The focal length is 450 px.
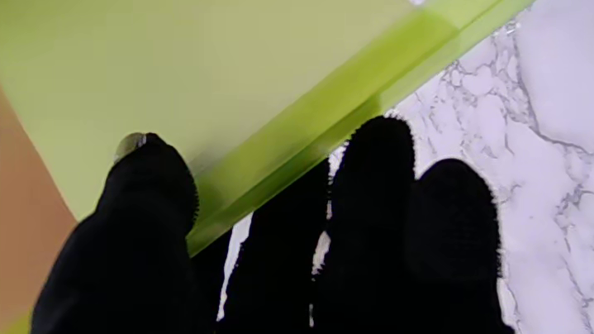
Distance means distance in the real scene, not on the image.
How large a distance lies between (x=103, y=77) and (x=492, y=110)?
0.230 meters

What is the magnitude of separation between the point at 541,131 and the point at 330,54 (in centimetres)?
17.8

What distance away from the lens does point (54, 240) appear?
4.85 inches

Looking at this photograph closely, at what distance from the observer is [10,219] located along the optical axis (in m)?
0.128

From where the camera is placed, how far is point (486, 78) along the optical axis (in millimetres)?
284

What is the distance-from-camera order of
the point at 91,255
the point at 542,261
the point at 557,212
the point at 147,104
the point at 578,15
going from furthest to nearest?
the point at 542,261 > the point at 557,212 > the point at 578,15 > the point at 147,104 > the point at 91,255

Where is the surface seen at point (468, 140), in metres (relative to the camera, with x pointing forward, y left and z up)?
(0.323, -0.111, 0.016)

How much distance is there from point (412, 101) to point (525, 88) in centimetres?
9.8

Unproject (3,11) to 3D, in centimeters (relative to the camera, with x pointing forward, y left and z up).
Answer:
(16.5, 11.4, 6.1)

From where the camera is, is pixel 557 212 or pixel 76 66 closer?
pixel 76 66

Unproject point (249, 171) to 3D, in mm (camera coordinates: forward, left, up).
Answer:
(115, 12, -1)

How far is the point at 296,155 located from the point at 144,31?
0.258 feet

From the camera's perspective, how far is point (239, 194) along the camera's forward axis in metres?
0.112

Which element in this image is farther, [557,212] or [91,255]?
[557,212]

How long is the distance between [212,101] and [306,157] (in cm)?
4.0

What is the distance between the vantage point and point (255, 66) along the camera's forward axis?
141 millimetres

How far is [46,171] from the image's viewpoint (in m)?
0.134

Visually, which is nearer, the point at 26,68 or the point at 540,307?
the point at 26,68

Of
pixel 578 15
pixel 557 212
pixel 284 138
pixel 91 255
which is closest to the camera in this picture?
pixel 91 255

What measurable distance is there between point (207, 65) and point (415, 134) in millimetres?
256

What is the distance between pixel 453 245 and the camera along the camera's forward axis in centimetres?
9.6

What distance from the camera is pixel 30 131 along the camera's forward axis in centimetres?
14.1

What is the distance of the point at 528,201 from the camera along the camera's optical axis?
0.992 ft
